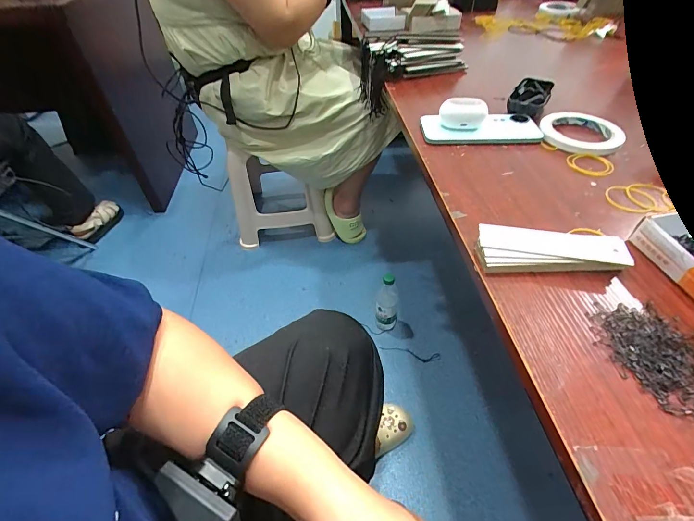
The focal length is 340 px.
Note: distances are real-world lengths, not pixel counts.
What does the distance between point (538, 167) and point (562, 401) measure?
0.310 metres

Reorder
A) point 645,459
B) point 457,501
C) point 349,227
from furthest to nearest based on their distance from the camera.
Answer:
point 349,227, point 457,501, point 645,459

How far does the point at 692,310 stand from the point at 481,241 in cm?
17.8

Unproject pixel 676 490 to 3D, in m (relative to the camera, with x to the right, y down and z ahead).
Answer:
(0.189, 0.132, 0.195)

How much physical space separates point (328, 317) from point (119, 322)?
0.247 metres

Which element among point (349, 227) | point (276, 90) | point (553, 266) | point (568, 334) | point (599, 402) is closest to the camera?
point (599, 402)

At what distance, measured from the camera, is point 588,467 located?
203 millimetres

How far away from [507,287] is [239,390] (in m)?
0.244

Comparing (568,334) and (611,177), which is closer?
(568,334)

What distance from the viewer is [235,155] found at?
1.135 meters

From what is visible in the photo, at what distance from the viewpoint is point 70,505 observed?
0.483 ft

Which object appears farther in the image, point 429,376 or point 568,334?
point 429,376

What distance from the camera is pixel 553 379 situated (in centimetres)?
24.2

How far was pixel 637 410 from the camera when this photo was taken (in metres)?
0.225

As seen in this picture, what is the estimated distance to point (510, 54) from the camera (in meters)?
0.955

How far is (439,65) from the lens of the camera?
648mm

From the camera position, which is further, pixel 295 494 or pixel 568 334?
pixel 568 334

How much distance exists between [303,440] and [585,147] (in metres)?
0.503

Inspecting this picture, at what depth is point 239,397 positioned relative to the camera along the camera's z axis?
0.868ft

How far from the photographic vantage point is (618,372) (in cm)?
24.4

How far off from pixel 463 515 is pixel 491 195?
0.764 metres

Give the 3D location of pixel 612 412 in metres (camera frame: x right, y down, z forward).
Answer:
(0.176, 0.101, 0.225)

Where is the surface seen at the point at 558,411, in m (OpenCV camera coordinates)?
(0.141, 0.100, 0.226)
